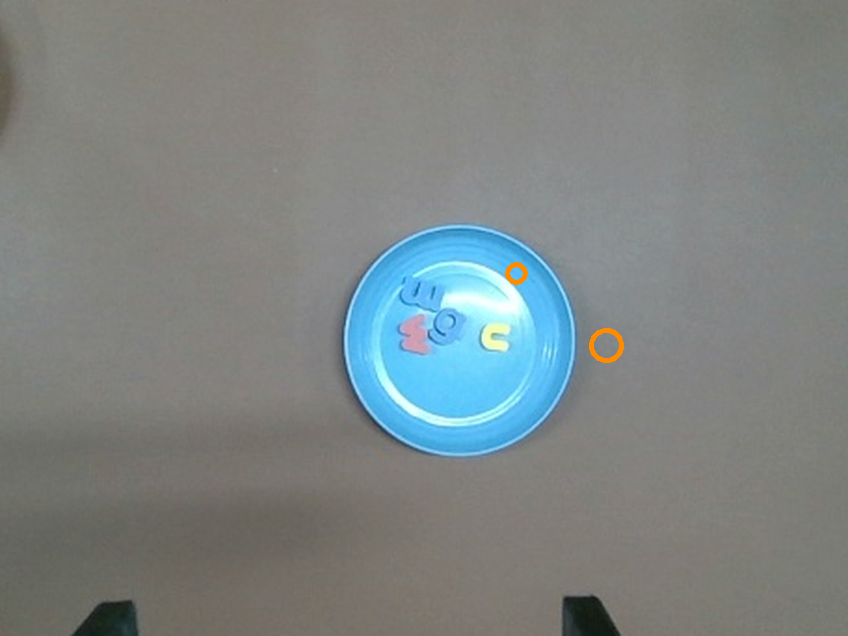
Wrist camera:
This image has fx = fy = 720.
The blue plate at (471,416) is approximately 19.9cm in width.
